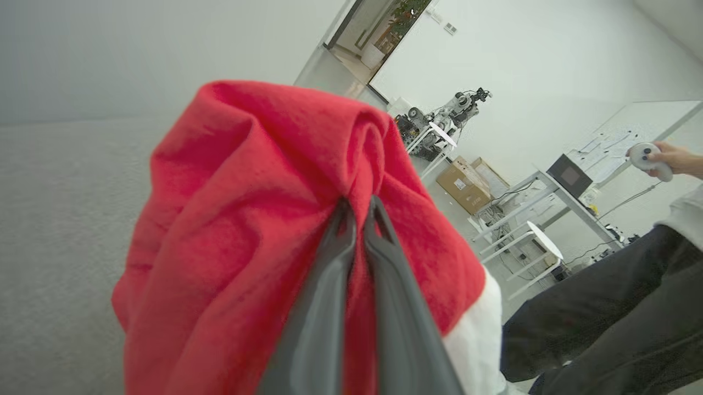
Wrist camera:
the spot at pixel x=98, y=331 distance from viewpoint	0.213 m
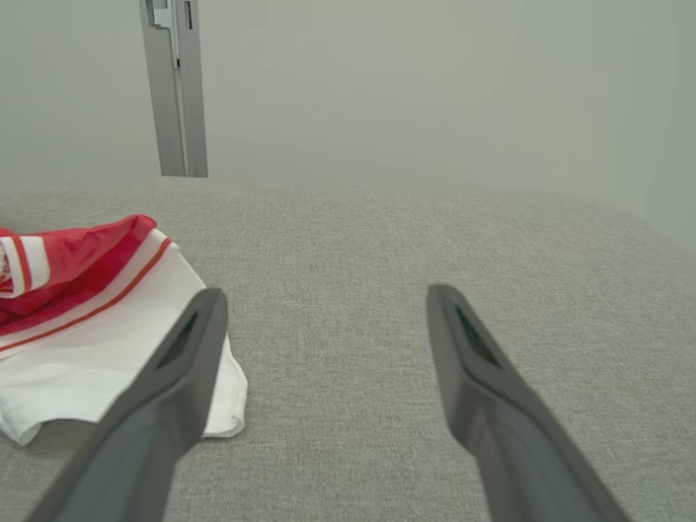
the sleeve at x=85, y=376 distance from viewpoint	0.219 m
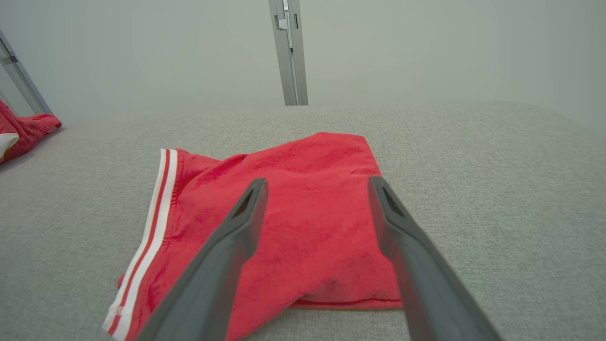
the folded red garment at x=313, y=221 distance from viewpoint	0.192 m
